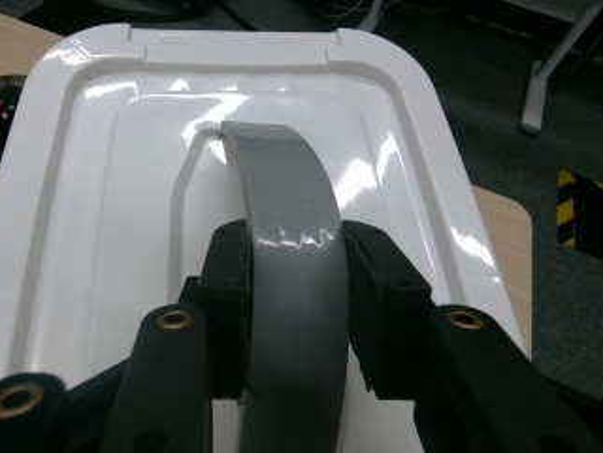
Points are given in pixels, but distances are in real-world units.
straight-line distance the point at (413, 159) to the point at (65, 148) ... 13.4 cm.
spatial distance the point at (31, 48) to the point at (78, 123) ... 43.0 cm.
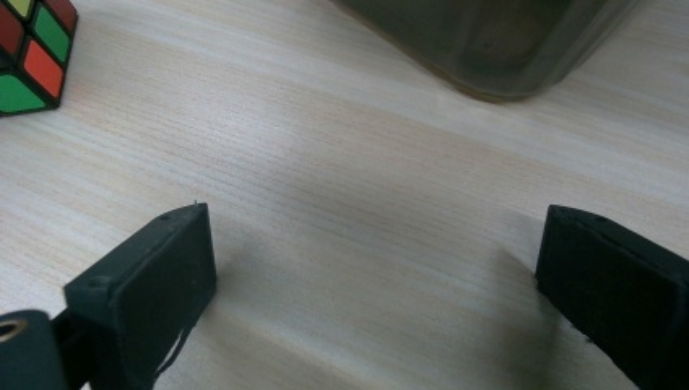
straight-line distance the point at (249, 134) to the point at (343, 223) ... 4.7 cm.
spatial distance the point at (151, 355) to the point at (52, 65) ... 12.2 cm.
